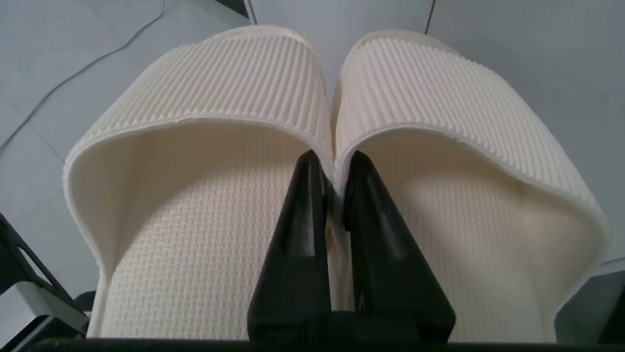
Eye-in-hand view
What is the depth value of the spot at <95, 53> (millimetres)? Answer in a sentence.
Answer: It's about 1100 mm away.
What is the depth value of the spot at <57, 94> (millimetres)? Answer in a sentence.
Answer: It's about 1064 mm away.
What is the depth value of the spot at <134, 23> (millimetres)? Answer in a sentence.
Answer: It's about 1134 mm away.
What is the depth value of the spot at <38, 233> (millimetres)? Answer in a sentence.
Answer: It's about 872 mm away.
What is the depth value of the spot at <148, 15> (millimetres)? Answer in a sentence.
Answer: It's about 1139 mm away.
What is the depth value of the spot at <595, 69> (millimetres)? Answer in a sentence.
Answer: It's about 229 mm away.
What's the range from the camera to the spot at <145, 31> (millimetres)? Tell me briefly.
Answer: Somewhere near 1104 mm.
